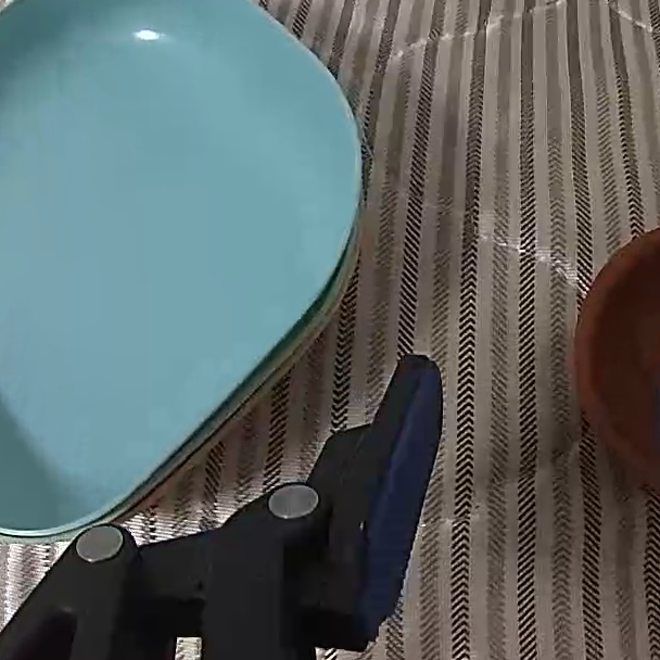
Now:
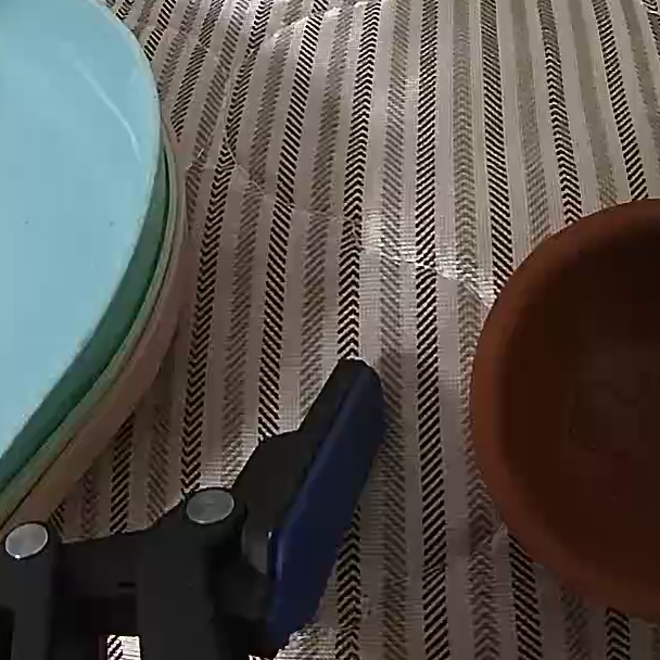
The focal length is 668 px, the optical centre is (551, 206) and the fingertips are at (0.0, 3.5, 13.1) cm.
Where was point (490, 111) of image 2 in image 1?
[574, 133]
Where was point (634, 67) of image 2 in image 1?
out of view
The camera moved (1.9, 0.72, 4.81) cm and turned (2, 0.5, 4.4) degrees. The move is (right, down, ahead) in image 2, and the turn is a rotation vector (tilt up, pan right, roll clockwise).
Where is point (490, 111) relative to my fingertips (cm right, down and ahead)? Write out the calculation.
Match in image 1: (574, 133)
Lens distortion: small
Corrected for the turn = (574, 133) rotated by (-2, -0.5, -4.4) degrees = (563, 155)
Parallax in x = 563 - 490 = 73 px
Pixels from centre = 563 - 551 = 12 px
Depth = (focal length * move right - pixels from centre * move ahead) / parallax = (668 * 1.9 - 12 * 4.81) / 73 = (1269.2 - 57.72) / 73 = 1211.48 / 73 = 16.6 cm
Right of the camera = (x - centre x) * depth / focal length = (490 - 551) * 16.6 / 668 = -1.5 cm
Down from the camera = (y - centre y) * depth / focal length = (111 - 206) * 16.6 / 668 = -2.4 cm
Offset = (right, down, depth) - fingertips = (-1.5, -2.4, 16.6) - (0.0, 3.5, 13.1) = (-1.5, -5.9, 3.5) cm
Between the fingers? no
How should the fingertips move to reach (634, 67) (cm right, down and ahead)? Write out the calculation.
Match in image 1: out of view, so can't triangulate
Depth by eye ≈ 17.5 cm
Right of the camera = (x - centre x) * depth / focal length = (634 - 551) * 17.5 / 668 = 2.2 cm
Down from the camera = (y - centre y) * depth / focal length = (67 - 206) * 17.5 / 668 = -3.6 cm
Offset = (right, down, depth) - fingertips = (2.2, -3.6, 17.5) - (0.0, 3.5, 13.1) = (2.2, -7.1, 4.4) cm
Between the fingers? no
